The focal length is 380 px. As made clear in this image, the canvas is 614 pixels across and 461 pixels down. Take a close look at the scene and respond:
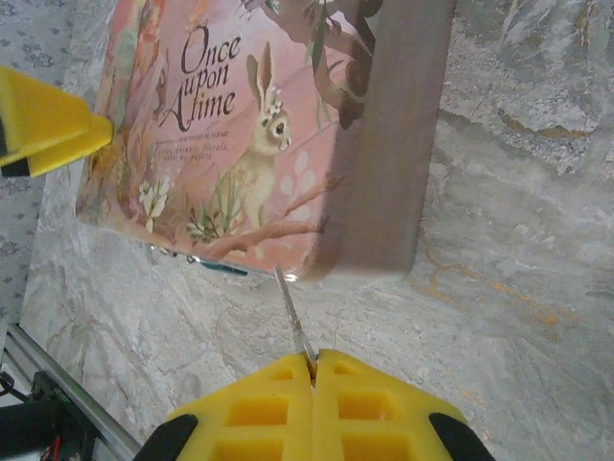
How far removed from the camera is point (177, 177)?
0.199 meters

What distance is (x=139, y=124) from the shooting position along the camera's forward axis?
238 mm

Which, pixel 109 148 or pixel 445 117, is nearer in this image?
pixel 445 117

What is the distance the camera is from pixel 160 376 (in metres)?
0.335

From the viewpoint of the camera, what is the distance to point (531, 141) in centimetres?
16.8

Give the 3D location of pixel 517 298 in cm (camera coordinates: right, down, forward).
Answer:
(9.2, 3.0, 16.4)

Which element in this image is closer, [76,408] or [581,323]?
[581,323]

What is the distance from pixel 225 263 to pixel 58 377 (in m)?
0.469

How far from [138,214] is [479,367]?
20.0 centimetres

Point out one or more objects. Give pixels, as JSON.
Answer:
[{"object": "key", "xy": [293, 318]}]

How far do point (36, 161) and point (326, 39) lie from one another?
22.6cm

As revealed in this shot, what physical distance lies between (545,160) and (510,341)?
8.1 centimetres

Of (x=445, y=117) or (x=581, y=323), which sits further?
(x=445, y=117)

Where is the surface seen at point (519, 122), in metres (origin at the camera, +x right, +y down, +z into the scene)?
(0.098, -0.050, 0.172)

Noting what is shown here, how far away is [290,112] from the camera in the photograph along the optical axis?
148 mm

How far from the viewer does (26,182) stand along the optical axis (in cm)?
67.1

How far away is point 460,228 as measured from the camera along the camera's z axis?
18.4cm

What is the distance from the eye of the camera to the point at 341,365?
3.27 inches
